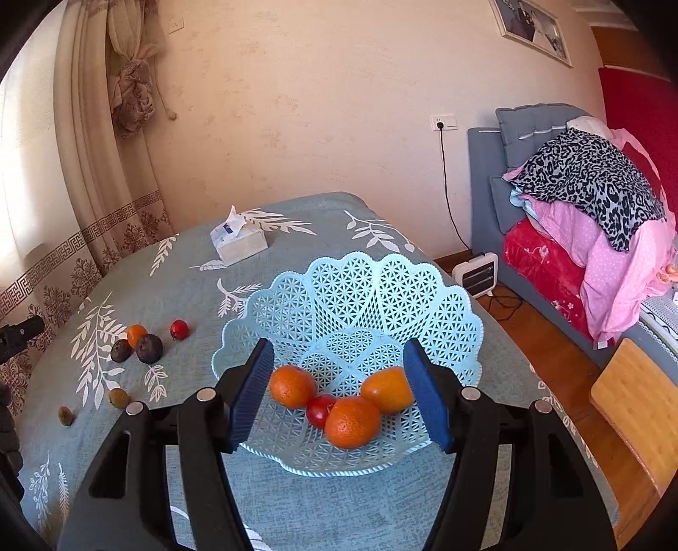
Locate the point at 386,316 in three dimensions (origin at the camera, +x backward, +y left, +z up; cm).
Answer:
(-25.9, -5.1, -3.9)

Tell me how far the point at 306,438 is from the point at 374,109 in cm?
134.5

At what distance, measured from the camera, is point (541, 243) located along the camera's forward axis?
0.97 meters

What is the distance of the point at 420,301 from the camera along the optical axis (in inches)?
9.43

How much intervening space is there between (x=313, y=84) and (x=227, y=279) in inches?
42.45

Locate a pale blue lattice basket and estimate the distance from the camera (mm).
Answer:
[360, 293], 276 mm

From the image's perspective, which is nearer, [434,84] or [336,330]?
[336,330]

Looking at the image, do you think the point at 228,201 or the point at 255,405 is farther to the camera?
the point at 228,201

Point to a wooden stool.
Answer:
[636, 407]

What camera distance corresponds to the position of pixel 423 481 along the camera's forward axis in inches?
4.81

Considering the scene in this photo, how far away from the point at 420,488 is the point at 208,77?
4.771 feet

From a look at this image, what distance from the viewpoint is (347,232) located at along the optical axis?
18.67 inches

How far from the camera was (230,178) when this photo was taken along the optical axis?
1113 mm

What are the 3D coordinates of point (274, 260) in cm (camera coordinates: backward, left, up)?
(-43.7, 10.5, 3.0)

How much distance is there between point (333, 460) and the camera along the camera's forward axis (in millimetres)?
134

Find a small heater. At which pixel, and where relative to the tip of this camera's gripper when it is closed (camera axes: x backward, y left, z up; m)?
(477, 274), offset (-1.082, -0.732, 0.057)

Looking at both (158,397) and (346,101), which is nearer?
(158,397)

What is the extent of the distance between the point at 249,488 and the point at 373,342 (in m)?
0.17

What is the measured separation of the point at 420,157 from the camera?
1.25 metres

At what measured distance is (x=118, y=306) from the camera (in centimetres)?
40.9

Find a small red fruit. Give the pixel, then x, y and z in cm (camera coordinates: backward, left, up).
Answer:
[319, 410], at (-17.4, 1.2, -9.7)
